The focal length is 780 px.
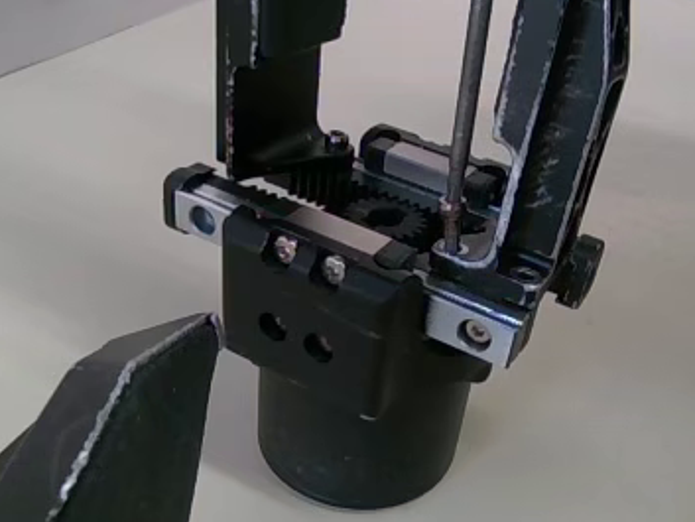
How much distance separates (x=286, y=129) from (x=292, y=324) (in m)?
0.05

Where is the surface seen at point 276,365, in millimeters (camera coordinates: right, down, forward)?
(-13, 19, 145)

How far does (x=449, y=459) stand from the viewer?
0.17m

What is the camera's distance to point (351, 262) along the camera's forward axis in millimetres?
130

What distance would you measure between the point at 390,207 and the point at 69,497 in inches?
4.12

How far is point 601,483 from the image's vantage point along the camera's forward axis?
0.17m

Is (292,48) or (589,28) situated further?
(292,48)

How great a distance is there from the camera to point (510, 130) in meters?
0.12

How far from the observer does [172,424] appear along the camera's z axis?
0.09 metres

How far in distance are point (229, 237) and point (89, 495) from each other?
0.08 meters

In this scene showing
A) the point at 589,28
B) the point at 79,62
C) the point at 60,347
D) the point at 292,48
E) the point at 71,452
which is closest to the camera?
the point at 71,452

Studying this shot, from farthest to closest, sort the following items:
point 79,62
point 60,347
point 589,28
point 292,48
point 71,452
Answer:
point 79,62 > point 60,347 > point 292,48 > point 589,28 > point 71,452

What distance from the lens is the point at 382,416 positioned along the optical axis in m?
0.14

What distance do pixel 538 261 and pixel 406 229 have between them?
0.100 feet

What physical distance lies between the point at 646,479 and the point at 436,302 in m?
0.09

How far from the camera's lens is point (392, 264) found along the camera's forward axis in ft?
0.43

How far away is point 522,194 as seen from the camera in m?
0.12

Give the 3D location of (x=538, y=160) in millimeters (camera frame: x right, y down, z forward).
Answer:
(30, -16, 122)

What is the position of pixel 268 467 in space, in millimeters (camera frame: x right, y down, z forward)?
(-17, 46, 174)

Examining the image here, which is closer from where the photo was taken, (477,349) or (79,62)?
(477,349)

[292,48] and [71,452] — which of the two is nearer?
[71,452]

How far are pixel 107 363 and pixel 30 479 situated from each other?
1.7cm

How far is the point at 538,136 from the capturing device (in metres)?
0.12
